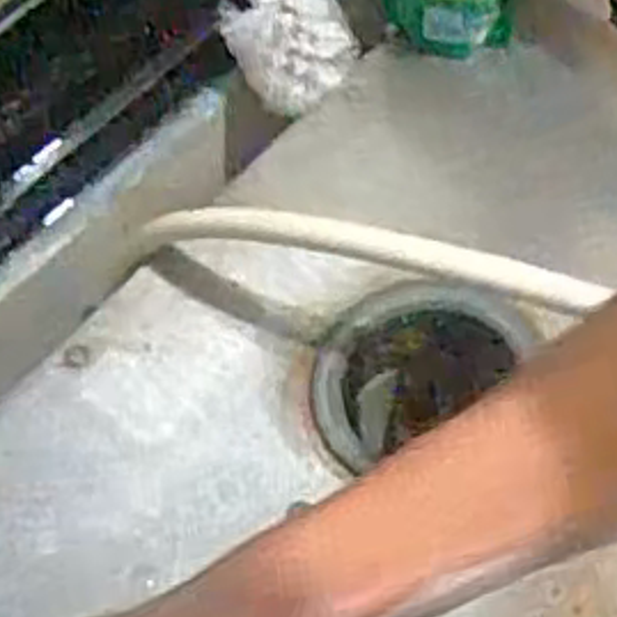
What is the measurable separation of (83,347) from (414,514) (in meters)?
0.39

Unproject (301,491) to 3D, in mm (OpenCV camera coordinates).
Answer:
(-3, 96, 684)

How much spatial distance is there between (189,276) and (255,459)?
129mm

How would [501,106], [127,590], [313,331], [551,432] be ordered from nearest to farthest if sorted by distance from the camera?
[551,432], [127,590], [313,331], [501,106]

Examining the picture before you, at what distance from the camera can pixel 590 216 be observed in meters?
0.82

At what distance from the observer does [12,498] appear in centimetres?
69.6

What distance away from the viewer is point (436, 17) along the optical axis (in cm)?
79.4

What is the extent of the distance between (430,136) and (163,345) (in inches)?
8.58

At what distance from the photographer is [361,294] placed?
72.5 cm

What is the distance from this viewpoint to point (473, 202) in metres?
0.82

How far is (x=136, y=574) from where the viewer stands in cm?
66.8

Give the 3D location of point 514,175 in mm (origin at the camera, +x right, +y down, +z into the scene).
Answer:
(131, -85, 812)

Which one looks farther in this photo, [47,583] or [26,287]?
[26,287]

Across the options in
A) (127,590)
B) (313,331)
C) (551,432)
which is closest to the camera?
(551,432)

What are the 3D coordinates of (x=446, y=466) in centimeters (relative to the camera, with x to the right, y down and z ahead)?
(4.2, 4.8, 39.3)

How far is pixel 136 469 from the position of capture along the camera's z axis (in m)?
0.69

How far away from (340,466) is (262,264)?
0.414 ft

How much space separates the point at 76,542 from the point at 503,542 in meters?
0.34

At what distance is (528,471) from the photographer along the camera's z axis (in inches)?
15.48

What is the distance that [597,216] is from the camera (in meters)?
0.82

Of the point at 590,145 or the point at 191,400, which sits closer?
the point at 191,400

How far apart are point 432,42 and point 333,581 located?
0.50 m

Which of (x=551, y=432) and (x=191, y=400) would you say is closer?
(x=551, y=432)
